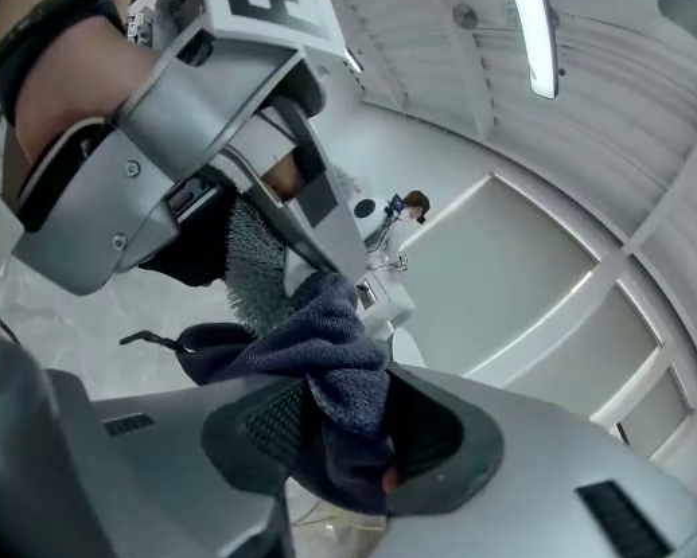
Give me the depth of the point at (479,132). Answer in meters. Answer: Roughly 1.68 m
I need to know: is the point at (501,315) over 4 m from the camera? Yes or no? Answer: No
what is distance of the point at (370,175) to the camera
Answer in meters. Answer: Roughly 2.84 m
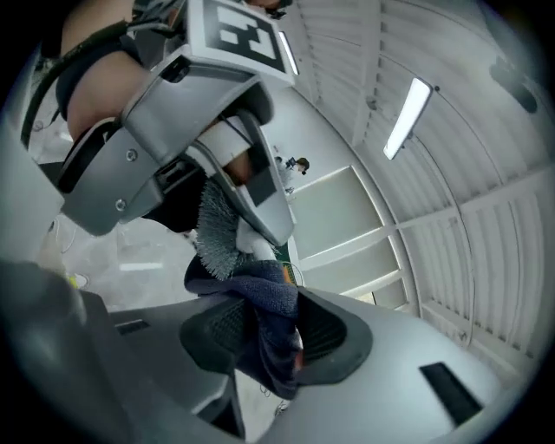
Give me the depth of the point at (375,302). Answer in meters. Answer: Roughly 2.17 m
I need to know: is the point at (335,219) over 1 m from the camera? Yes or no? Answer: Yes
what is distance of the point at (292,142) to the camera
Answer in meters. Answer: Roughly 2.97 m
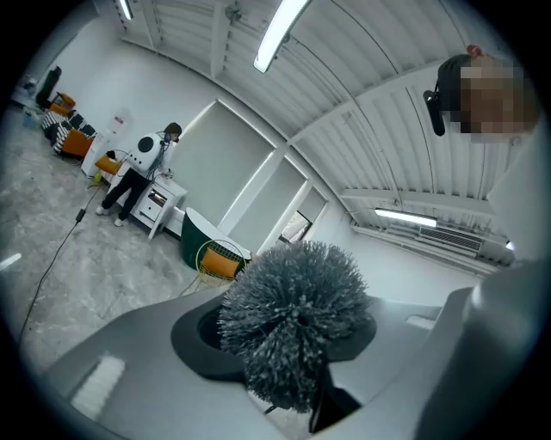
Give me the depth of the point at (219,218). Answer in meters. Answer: Roughly 2.29 m
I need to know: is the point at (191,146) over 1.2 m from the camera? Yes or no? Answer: Yes
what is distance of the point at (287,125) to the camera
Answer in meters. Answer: Roughly 2.02 m
